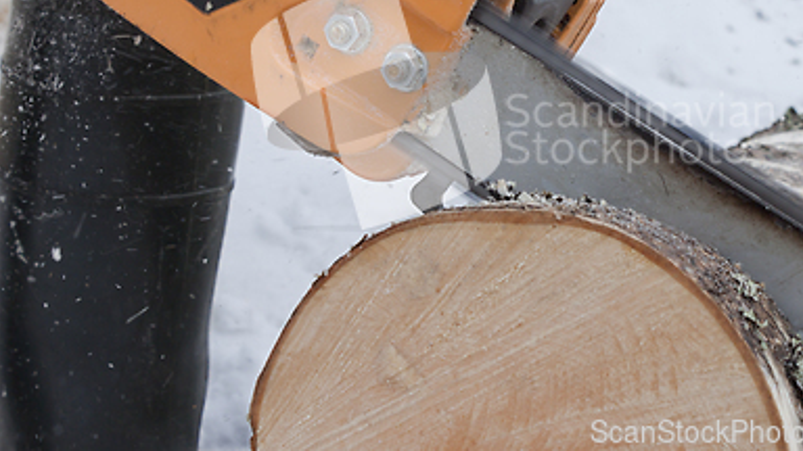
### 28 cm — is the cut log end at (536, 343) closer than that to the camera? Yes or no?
No

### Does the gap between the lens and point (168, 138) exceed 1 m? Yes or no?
No

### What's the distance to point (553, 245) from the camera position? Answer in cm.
Roughly 45.5 cm

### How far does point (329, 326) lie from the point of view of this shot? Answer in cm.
Roughly 48.3 cm

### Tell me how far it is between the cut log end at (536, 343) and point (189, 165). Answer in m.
Roughly 0.322 m

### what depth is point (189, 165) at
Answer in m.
Roughly 0.699 m

